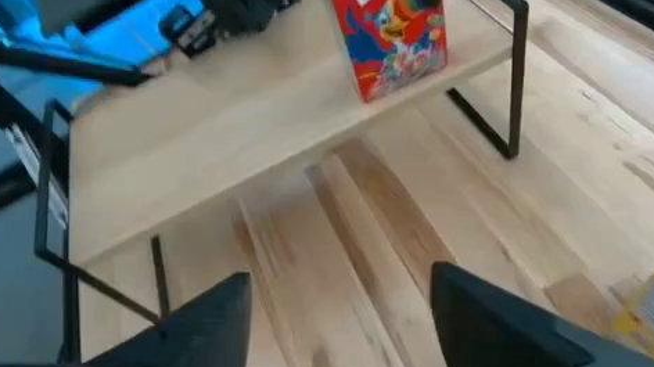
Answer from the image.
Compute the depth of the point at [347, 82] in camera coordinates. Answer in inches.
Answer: about 15.4 in
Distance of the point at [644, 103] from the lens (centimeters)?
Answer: about 47.1 cm
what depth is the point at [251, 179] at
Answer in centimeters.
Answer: about 36.1 cm
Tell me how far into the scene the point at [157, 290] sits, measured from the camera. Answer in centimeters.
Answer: about 50.4 cm
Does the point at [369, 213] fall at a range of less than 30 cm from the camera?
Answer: no
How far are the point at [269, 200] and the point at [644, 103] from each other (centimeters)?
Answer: about 40.4 cm
